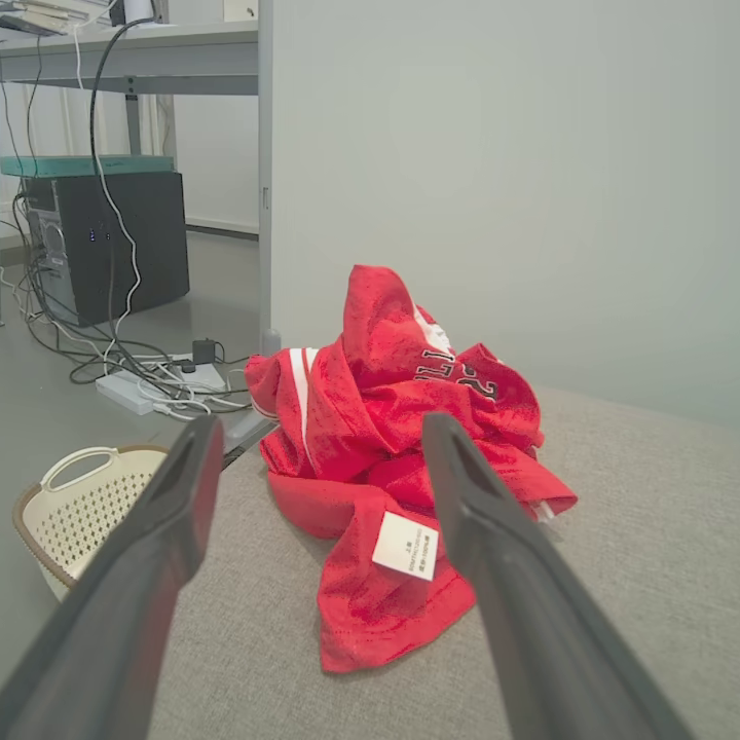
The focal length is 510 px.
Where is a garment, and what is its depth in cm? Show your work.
Position in the image: (386, 442)
Edges: (342, 321), (462, 615)
Apparent size = sqrt((462 - 342)**2 + (615 - 321)**2) = 318 px
Physical size ~ 18.6 cm
Distance = focal length * physical size / apparent size = 510 * 18.6 / 318 = 29.8 cm
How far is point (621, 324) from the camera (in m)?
0.74
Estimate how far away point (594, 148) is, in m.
0.67
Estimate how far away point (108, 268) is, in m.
1.67
